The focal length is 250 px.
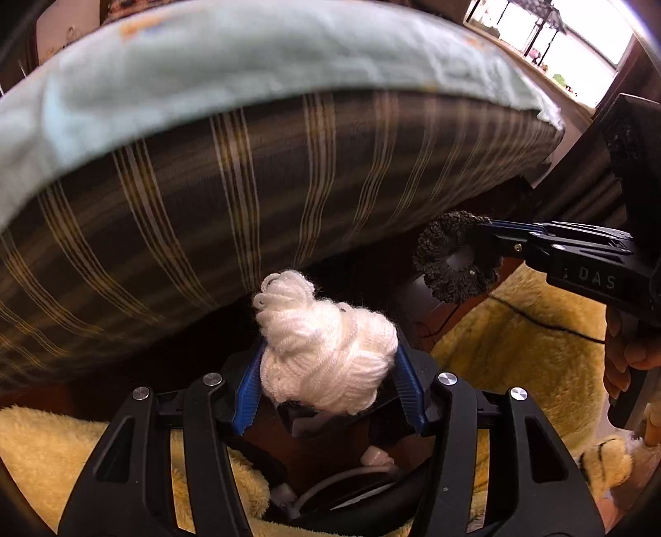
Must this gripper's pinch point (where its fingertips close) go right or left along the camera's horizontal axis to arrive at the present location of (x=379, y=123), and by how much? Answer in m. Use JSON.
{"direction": "right", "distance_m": 0.025}

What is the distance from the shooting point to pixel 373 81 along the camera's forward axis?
9.8 cm

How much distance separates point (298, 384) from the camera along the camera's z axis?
82 mm

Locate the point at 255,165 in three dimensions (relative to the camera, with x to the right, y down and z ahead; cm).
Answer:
(-3.1, -4.1, 9.5)

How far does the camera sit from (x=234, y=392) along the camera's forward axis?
0.069m

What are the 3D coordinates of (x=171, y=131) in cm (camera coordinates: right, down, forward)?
(-5.6, -4.7, 6.7)

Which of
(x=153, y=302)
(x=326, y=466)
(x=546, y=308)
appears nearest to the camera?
(x=153, y=302)

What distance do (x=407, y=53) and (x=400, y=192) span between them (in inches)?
3.82

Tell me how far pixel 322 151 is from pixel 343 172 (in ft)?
0.066

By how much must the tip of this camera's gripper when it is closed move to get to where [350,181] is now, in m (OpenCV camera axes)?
(0.011, -0.081, 0.003)

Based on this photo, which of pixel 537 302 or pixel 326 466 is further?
pixel 326 466

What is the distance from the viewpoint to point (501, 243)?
0.126 m

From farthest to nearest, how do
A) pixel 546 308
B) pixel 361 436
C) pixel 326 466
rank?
pixel 361 436
pixel 326 466
pixel 546 308

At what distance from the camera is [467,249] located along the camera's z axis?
0.152 meters

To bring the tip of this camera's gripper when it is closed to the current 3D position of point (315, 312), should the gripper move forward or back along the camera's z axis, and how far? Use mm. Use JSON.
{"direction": "back", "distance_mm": 40}

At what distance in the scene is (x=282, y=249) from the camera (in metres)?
0.155

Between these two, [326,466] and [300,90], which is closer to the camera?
[300,90]

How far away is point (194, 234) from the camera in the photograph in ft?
0.333

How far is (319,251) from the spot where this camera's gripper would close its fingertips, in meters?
0.078

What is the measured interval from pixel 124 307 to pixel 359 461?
0.470 meters

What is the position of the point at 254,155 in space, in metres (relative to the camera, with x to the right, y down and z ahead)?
(-0.031, -0.044, 0.092)

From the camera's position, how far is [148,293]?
112 millimetres

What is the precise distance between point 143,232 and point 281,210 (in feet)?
0.218

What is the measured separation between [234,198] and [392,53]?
0.111m

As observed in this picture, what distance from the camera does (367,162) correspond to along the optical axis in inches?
5.06

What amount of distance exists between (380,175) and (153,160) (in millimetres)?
120

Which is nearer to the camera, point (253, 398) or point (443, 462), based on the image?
point (443, 462)
